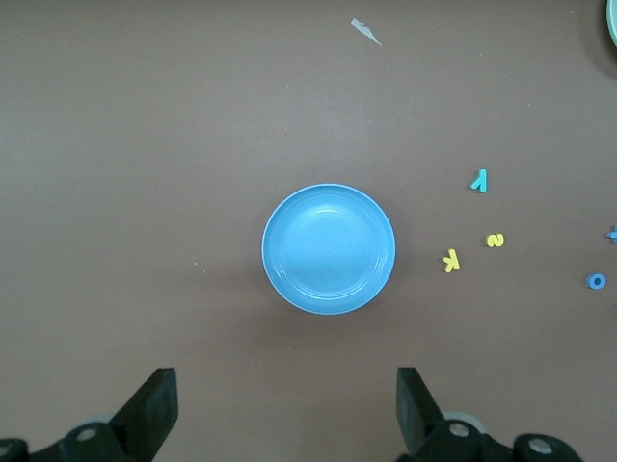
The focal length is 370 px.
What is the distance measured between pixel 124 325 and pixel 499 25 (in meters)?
0.729

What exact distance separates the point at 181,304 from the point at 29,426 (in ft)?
1.119

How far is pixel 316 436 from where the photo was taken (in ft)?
2.027

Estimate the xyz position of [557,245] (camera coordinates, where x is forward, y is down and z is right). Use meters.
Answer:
(0.572, 0.017, 0.380)

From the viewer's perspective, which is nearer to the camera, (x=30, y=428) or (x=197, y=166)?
(x=197, y=166)

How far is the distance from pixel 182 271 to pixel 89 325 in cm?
18.1

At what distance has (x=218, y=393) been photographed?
61.0 cm

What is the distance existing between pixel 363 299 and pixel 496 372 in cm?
25.5

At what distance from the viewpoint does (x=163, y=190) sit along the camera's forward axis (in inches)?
22.38

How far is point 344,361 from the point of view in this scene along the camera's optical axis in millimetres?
600

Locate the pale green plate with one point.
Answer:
[613,22]

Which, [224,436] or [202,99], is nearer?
[202,99]

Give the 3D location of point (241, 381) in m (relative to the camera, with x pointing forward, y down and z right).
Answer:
(0.607, 0.239, -0.114)

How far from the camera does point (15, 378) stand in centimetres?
61.1

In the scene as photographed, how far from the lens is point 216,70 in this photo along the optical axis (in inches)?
21.45

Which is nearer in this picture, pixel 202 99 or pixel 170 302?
pixel 202 99

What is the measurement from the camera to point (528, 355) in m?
0.595

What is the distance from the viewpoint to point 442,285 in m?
0.582
